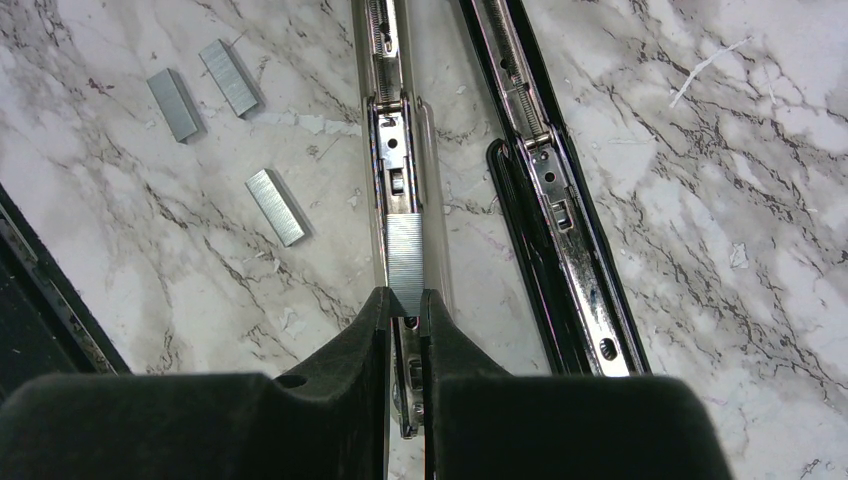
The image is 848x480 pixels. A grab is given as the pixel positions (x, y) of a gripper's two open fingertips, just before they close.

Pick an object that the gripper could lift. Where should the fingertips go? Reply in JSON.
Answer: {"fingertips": [[250, 228], [308, 188]]}

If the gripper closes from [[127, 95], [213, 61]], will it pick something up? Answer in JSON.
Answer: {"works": false, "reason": "blocked"}

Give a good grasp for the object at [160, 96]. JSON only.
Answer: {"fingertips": [[155, 52], [206, 163]]}

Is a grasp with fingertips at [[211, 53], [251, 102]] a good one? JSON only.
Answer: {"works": false, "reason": "finger_hits_object"}

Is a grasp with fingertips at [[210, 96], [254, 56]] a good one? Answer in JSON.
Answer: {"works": true}

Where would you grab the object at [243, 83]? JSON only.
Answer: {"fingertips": [[208, 99], [260, 61]]}

